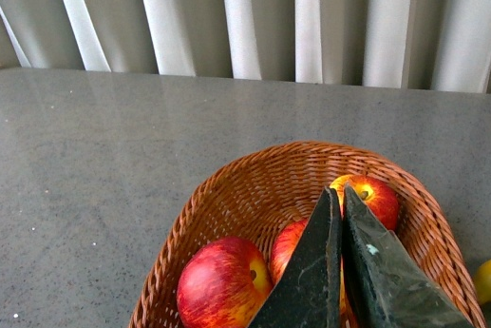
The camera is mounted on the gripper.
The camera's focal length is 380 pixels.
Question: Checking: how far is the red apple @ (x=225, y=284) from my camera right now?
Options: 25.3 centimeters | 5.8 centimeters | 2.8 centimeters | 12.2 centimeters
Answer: 25.3 centimeters

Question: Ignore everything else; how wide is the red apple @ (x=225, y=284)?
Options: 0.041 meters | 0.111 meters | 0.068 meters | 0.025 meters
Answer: 0.068 meters

